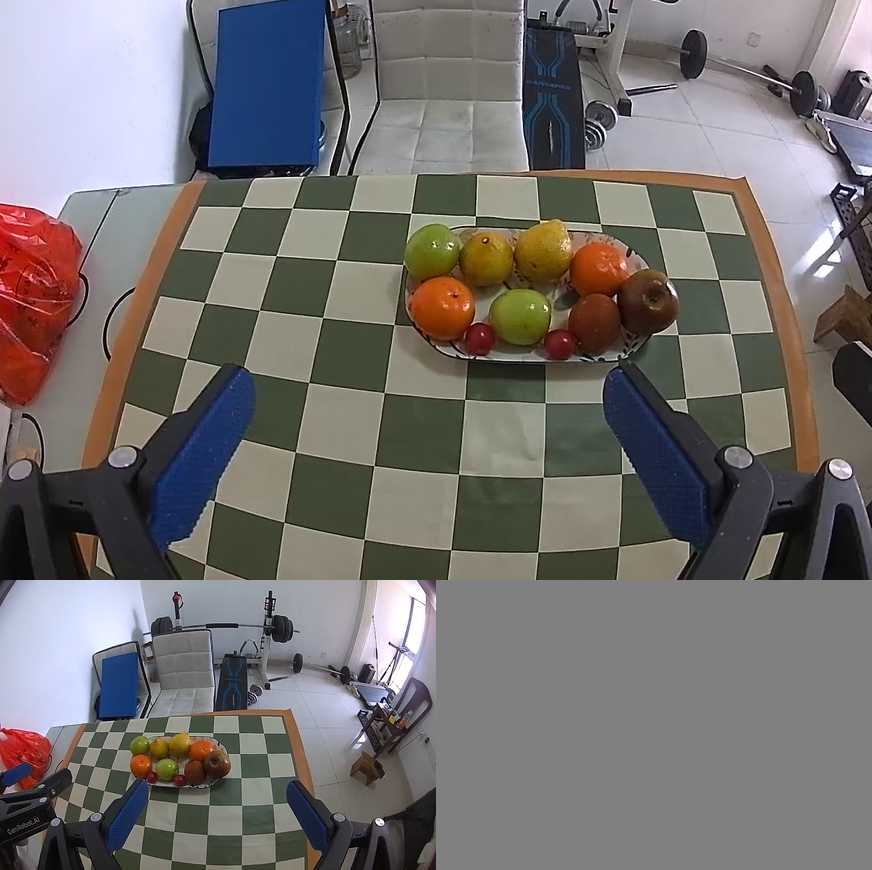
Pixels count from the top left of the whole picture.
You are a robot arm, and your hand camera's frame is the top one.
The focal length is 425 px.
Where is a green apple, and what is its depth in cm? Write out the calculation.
Position in the image: (433, 250)
Edges: (404, 258), (462, 243)
Apparent size = sqrt((462 - 404)**2 + (258 - 243)**2) = 60 px
Actual size ~ 6.0 cm
Depth = focal length * actual size / apparent size = 425 * 6.0 / 60 = 42.5 cm
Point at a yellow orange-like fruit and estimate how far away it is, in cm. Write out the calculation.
Position in the image: (485, 258)
Edges: (486, 232), (486, 288)
Apparent size = 288 - 232 = 56 px
Actual size ~ 5.6 cm
Depth = focal length * actual size / apparent size = 425 * 5.6 / 56 = 42.5 cm
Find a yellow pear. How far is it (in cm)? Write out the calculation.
Position in the image: (543, 250)
Edges: (541, 222), (546, 283)
Apparent size = sqrt((546 - 541)**2 + (283 - 222)**2) = 61 px
Actual size ~ 6.2 cm
Depth = focal length * actual size / apparent size = 425 * 6.2 / 61 = 43.2 cm
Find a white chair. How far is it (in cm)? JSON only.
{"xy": [448, 64], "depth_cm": 105.2}
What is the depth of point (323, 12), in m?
0.89
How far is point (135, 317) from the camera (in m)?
0.45
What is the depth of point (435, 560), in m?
0.30
